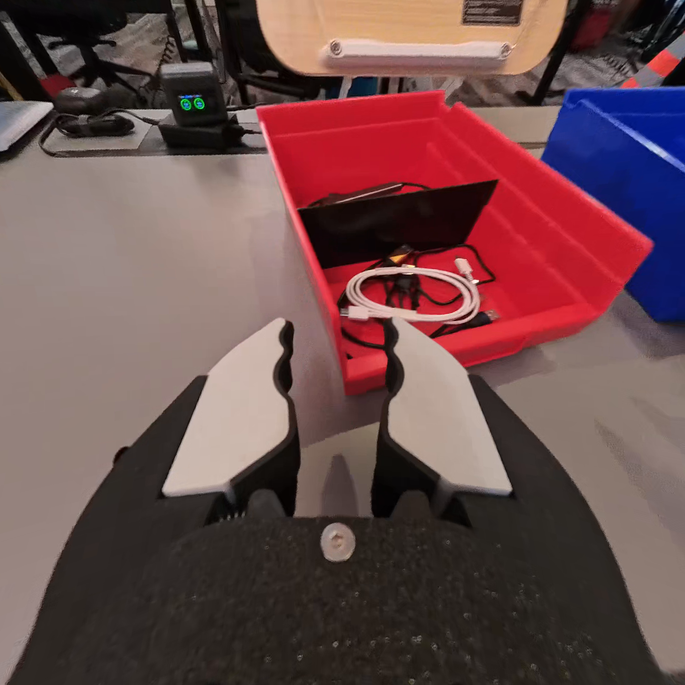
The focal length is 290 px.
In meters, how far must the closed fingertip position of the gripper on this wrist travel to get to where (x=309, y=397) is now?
0.10

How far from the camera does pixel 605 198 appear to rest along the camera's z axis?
30.9cm

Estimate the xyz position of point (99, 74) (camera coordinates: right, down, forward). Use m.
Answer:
(-1.793, -1.977, 2.119)

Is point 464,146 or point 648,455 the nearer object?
point 648,455

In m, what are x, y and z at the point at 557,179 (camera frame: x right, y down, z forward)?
(0.167, -0.127, 0.224)

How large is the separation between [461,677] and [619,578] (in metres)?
0.03

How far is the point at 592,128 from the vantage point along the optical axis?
31.3 centimetres

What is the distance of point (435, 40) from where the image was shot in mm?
323

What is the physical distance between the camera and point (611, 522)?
18.5 cm

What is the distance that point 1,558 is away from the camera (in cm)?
16.9

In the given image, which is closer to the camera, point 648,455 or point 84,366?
point 648,455

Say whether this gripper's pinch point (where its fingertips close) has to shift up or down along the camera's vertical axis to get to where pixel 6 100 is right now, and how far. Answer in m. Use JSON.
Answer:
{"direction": "up", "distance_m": 0.660}

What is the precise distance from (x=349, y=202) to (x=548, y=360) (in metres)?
0.22

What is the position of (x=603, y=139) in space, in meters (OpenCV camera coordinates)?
(0.274, -0.214, 0.302)

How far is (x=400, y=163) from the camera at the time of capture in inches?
14.35

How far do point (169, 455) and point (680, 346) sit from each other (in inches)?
15.81

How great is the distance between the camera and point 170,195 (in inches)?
14.93

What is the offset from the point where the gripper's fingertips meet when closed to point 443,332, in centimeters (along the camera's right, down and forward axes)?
(9.2, 0.1, 11.5)

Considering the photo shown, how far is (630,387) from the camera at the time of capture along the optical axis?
240 mm

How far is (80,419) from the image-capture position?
21.5 centimetres

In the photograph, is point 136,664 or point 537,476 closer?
point 136,664

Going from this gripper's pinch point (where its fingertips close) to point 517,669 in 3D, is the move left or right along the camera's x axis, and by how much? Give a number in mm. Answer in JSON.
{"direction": "right", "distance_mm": 24}

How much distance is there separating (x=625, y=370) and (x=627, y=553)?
14.6cm

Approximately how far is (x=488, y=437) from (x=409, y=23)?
445mm

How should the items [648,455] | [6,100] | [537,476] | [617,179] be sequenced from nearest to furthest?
[537,476], [648,455], [617,179], [6,100]

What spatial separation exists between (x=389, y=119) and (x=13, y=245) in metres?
0.44

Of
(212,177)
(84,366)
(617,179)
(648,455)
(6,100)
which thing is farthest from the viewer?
(6,100)
